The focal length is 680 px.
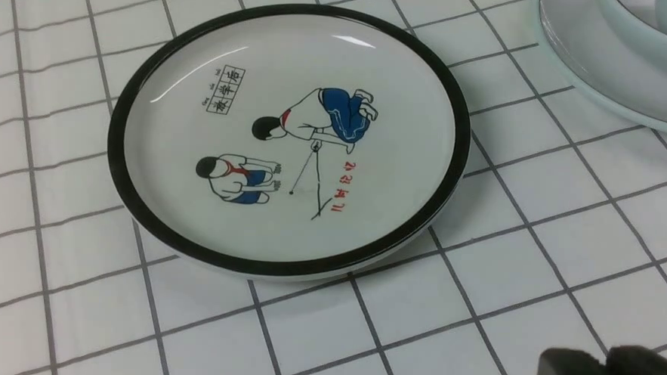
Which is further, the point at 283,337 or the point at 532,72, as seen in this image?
the point at 532,72

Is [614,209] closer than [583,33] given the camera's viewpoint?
Yes

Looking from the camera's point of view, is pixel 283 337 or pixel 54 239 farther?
pixel 54 239

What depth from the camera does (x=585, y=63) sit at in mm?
408

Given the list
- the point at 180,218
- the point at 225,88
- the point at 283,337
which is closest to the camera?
the point at 283,337

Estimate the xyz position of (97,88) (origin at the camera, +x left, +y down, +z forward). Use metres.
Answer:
(0.142, -0.059, 0.414)

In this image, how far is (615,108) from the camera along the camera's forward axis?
374 mm

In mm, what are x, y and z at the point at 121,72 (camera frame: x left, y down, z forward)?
(129, -70, 422)

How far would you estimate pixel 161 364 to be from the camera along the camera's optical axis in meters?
0.307

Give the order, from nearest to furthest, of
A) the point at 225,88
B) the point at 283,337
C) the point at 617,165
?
the point at 283,337
the point at 617,165
the point at 225,88

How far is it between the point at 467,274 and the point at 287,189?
0.338ft

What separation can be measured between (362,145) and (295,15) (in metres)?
0.099

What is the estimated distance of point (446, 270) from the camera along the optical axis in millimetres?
335

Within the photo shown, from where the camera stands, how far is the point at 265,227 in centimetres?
34.4

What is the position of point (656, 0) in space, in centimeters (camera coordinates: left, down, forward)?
(-18.6, -10.7, 40.2)

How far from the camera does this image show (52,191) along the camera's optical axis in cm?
36.8

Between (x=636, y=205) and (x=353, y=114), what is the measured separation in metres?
0.159

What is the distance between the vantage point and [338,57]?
16.33 inches

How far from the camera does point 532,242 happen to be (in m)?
0.345

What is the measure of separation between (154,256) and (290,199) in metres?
0.075

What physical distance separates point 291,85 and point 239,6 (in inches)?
3.44

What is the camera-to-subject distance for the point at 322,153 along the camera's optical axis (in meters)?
0.374

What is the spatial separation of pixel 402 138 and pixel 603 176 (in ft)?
0.359
